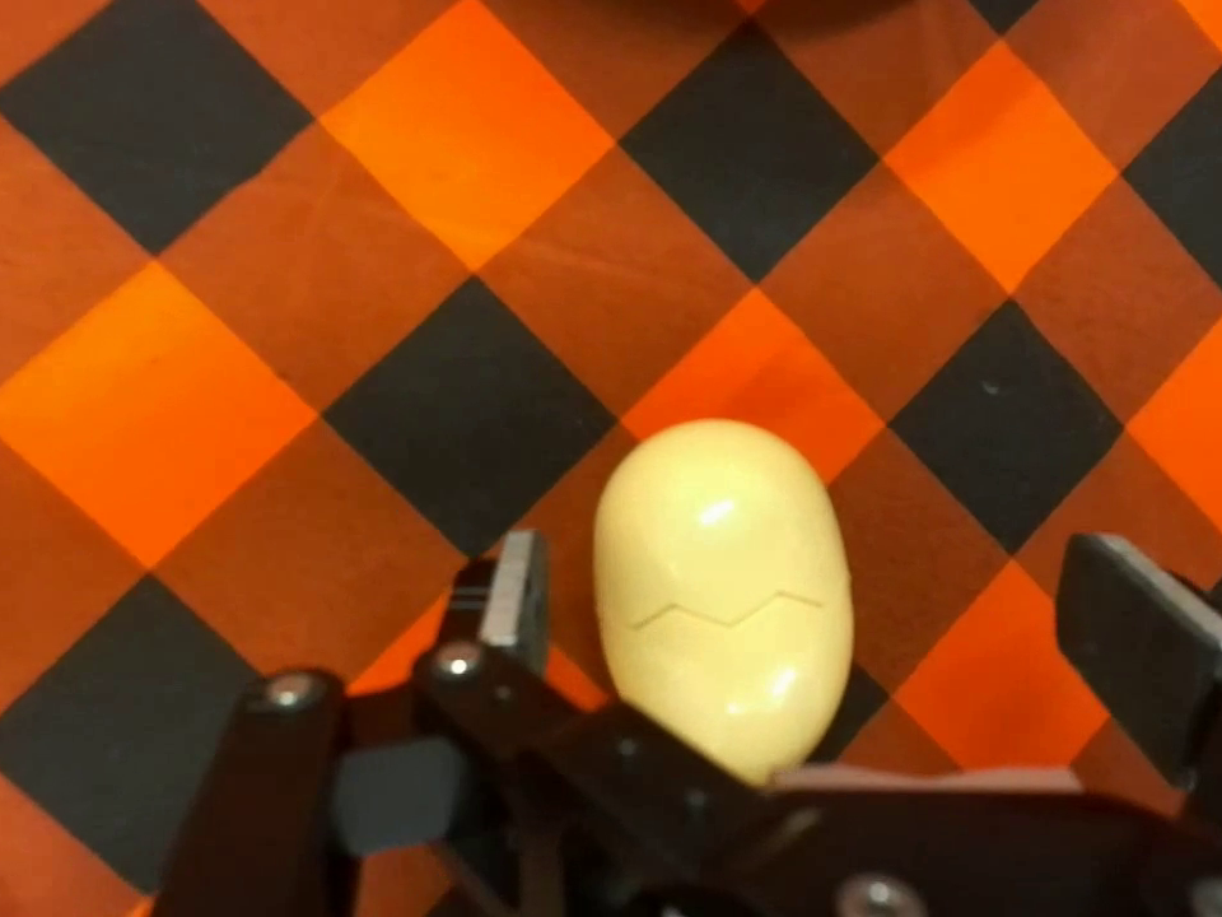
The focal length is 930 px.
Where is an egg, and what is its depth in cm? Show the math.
Pixel: (722, 573)
Edges: (596, 613), (851, 591)
Span in pixels = √((851 − 596)² + (613 − 591)²) = 256 px
Real span ≈ 4.5 cm
Distance from the camera = focal length × real span / span in pixels = 930 × 4.5 / 256 = 16.3 cm
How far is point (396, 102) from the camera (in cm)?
18.6
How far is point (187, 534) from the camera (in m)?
0.175
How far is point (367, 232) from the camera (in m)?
0.184
